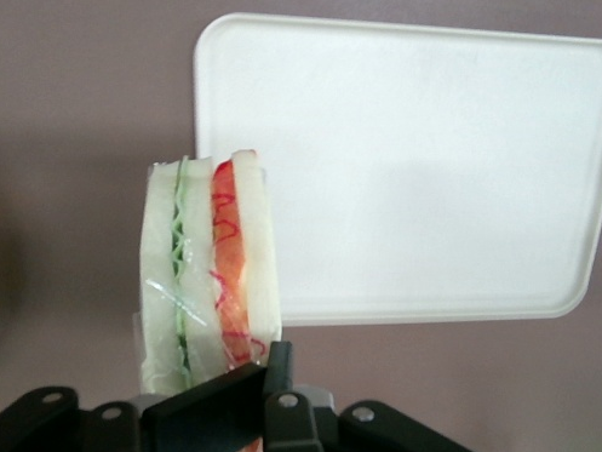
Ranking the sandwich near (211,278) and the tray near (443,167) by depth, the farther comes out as the tray.
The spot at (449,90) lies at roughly forty centimetres from the camera.
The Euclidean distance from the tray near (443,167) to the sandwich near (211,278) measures thirty-one centimetres.
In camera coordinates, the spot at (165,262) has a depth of sixteen centimetres.
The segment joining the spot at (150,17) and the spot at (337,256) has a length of twenty-five centimetres.
